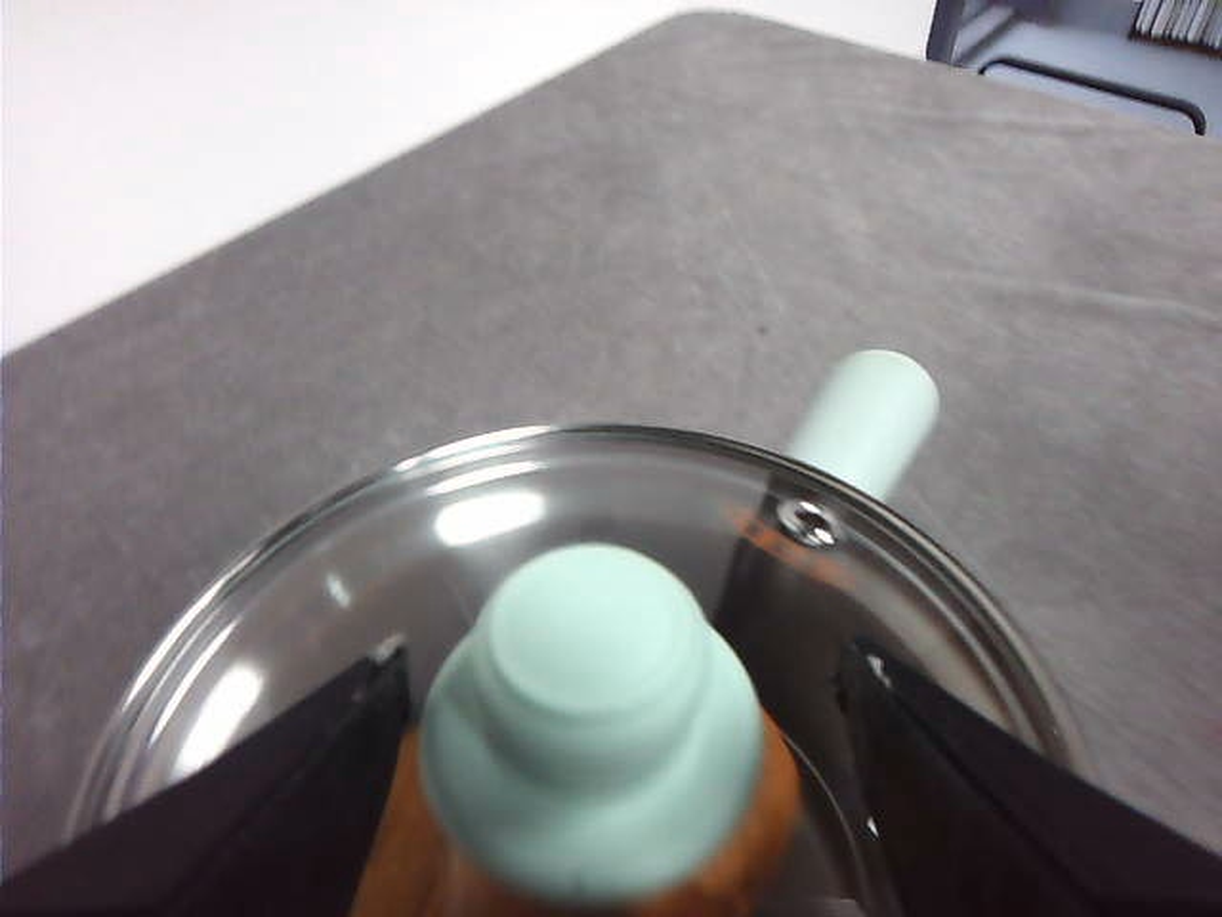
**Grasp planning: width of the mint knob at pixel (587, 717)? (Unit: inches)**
Roughly 1.8 inches.

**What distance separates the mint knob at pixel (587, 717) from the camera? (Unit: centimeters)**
Roughly 10.4 centimeters.

